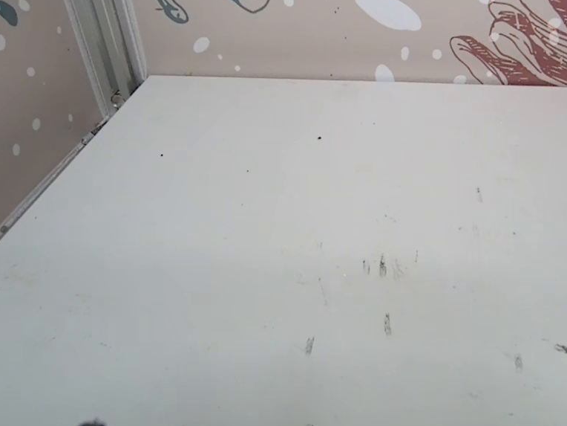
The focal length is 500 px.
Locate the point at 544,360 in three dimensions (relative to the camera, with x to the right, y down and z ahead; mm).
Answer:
(122, 64, 227)

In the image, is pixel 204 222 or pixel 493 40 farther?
pixel 493 40

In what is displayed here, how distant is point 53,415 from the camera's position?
244 mm

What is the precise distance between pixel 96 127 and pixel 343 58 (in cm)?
25.5

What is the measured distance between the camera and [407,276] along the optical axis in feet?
0.90

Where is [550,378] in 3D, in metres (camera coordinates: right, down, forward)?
(0.122, 0.069, 0.221)

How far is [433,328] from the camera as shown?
24.8 cm

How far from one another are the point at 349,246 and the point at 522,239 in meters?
0.10

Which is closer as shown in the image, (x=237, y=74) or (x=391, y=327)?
(x=391, y=327)

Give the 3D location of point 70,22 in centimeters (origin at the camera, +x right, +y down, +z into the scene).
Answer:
(-19.1, -16.6, 47.6)

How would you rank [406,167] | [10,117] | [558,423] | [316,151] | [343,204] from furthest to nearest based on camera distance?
[10,117] → [316,151] → [406,167] → [343,204] → [558,423]

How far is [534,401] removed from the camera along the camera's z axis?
215mm

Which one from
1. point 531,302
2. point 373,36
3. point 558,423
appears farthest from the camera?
point 373,36

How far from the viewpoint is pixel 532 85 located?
45.2 centimetres

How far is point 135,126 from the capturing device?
1.390 feet

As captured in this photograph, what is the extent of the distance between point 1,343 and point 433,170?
10.43 inches

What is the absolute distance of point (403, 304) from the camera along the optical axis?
0.26 m

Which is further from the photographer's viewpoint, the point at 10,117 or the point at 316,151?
the point at 10,117

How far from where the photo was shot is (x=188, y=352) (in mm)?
258

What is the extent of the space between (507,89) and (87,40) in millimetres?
392

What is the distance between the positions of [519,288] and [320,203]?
130mm

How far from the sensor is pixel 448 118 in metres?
0.39

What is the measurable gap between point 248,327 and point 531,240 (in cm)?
16.8
